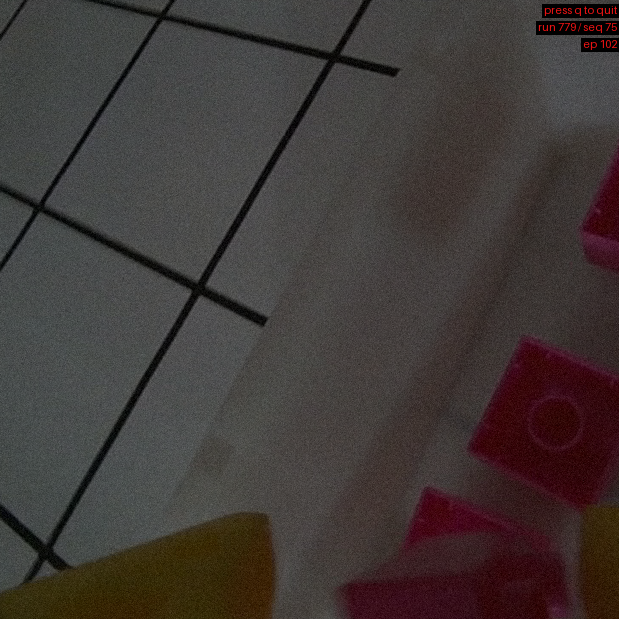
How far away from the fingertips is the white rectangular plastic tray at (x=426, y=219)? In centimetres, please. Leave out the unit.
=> 7.7
